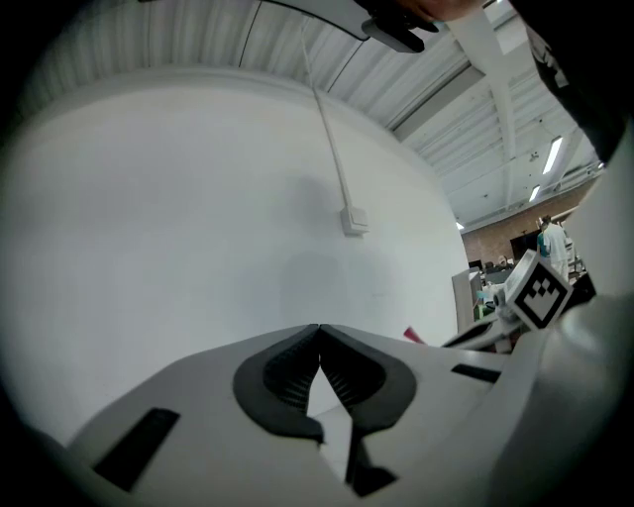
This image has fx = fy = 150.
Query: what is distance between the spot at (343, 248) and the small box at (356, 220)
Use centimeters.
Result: Approximately 10.1 centimeters
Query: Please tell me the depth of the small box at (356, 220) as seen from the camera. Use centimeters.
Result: Approximately 47.5 centimeters
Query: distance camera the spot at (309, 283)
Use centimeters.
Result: Approximately 38.8 centimeters
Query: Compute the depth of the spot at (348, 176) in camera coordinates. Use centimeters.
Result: Approximately 59.2 centimeters
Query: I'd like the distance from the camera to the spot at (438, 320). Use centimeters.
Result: Approximately 69.1 centimeters
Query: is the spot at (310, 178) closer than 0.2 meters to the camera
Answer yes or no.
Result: No
